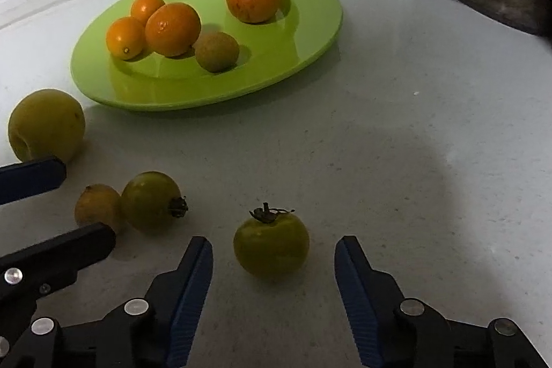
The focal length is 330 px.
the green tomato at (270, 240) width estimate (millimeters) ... 28
